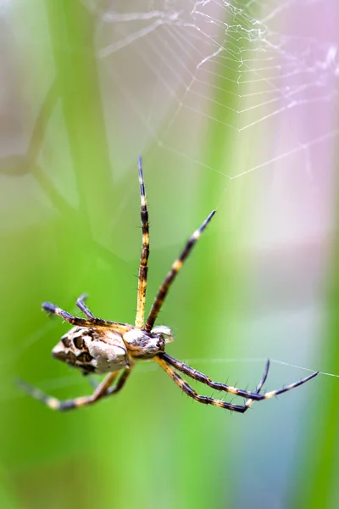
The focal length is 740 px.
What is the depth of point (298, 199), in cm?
10.7
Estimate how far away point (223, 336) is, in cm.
9.8
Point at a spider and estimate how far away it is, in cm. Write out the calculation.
Location: (137, 340)
Opposite edges: (43, 307), (315, 373)
Span in pixels = sqrt((315 - 43)^2 + (373 - 307)^2) = 280 px
Physical span ≈ 3.3 cm
Depth = focal length * physical span / span in pixels = 740 * 3.3 / 280 = 8.7 cm
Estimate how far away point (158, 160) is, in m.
0.115
